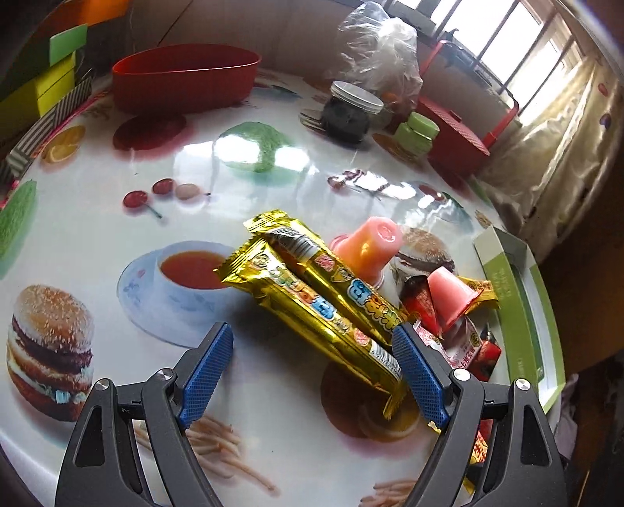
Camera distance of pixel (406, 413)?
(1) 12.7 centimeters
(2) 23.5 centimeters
1
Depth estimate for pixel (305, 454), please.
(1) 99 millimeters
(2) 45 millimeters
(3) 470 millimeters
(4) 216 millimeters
1
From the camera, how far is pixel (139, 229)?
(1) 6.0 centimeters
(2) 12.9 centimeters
2
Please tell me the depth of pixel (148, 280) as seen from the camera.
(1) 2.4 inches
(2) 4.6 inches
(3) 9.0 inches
2
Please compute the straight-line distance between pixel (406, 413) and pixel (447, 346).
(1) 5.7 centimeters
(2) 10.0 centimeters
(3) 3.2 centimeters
1
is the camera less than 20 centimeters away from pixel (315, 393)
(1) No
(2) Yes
2
